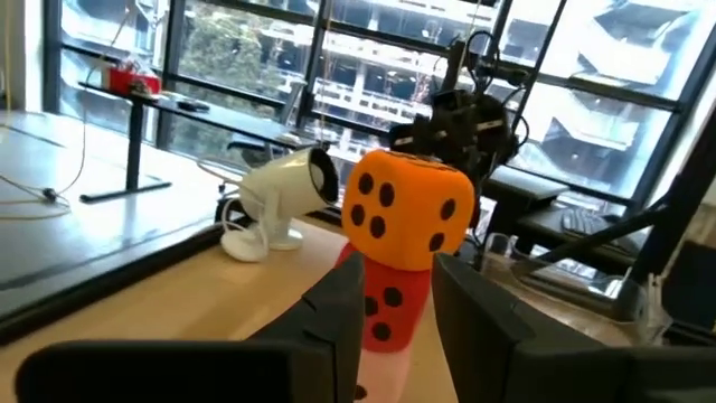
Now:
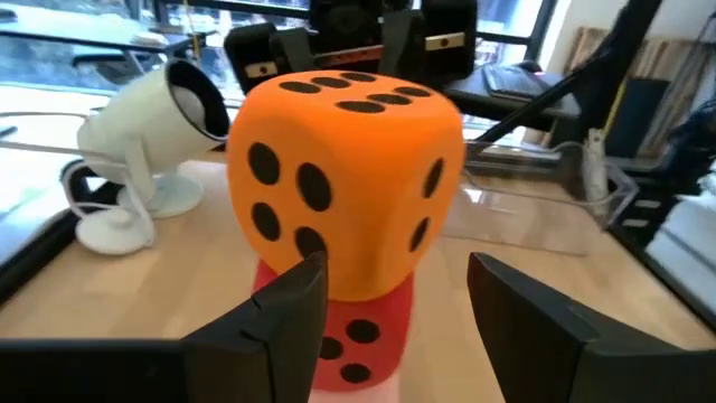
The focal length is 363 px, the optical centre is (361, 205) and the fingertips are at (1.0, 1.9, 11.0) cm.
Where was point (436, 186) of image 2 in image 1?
[450, 216]
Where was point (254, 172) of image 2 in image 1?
[359, 188]
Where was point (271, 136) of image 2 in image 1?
[373, 169]
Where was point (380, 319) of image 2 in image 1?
[404, 291]
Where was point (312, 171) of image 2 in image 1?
[388, 187]
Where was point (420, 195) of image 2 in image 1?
[439, 216]
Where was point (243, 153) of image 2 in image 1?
[358, 179]
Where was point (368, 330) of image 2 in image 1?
[396, 297]
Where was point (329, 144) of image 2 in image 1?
[399, 174]
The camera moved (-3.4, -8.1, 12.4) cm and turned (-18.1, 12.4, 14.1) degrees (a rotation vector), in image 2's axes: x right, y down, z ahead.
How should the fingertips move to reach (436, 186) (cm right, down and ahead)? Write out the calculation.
Same point in image 1: (450, 216)
Lens distortion: small
Corrected for the turn = (450, 216) rotated by (18.1, -12.4, -14.1) degrees = (358, 87)
Disparity in y = 87 - 186 = -99 px
Pixels from centre = 87 - 205 = -118 px
Depth = (focal length * move down - pixels from centre * move ahead) / disparity = (363 * (-8.1) - (-118) * 12.4) / (-99) = (-2940.3 - (-1463.2)) / (-99) = -1477.1 / (-99) = 14.9 cm
Right of the camera = (x - centre x) * depth / focal length = (436 - 361) * 14.9 / 363 = 3.1 cm
Down from the camera = (y - centre y) * depth / focal length = (186 - 205) * 14.9 / 363 = -0.8 cm
From the fingertips = (right, down, depth) - fingertips = (3.1, -0.8, 14.9) - (1.0, 1.9, 11.0) = (2.1, -2.7, 3.9) cm
Would closing now pinch that exact spot? no
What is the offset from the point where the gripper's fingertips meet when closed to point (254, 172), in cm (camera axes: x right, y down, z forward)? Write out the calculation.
Same point in image 1: (359, 188)
Lens distortion: small
Corrected for the turn = (359, 188) rotated by (18.1, -12.4, -14.1) degrees = (257, 77)
Disparity in y = 77 - 172 = -95 px
Pixels from centre = 77 - 205 = -128 px
Depth = (focal length * move down - pixels from centre * move ahead) / disparity = (363 * (-8.1) - (-128) * 12.4) / (-95) = (-2940.3 - (-1587.2)) / (-95) = -1353.1 / (-95) = 14.2 cm
Right of the camera = (x - centre x) * depth / focal length = (254 - 361) * 14.2 / 363 = -4.2 cm
Down from the camera = (y - centre y) * depth / focal length = (172 - 205) * 14.2 / 363 = -1.3 cm
From the fingertips = (right, down, depth) - fingertips = (-4.2, -1.3, 14.2) - (1.0, 1.9, 11.0) = (-5.2, -3.2, 3.2) cm
Would closing now pinch that exact spot? no
